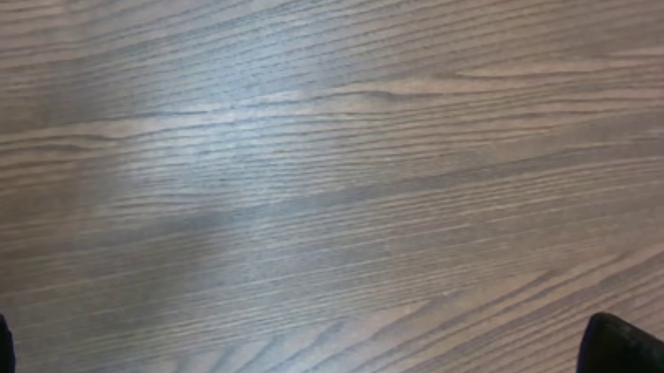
**How far off is the spot at pixel (356, 324) from the spot at pixel (653, 352)? Measure in inches. Return JSON.**
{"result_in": 12.8}

**Compared with the spot at pixel (412, 312), is the spot at pixel (653, 352) farther from the camera? Return JSON.**
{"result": false}

**How far is the spot at pixel (356, 324) from where the picture was taken? Measure in inches. Return JSON.**
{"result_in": 15.6}

**Along the viewing direction, how far away is the spot at pixel (590, 126)? Measure in inches. Return JSON.**
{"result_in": 17.7}

**If I'm looking through this camera, how far away is the spot at pixel (628, 135)? Measure in inches. Return JSON.**
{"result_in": 18.2}

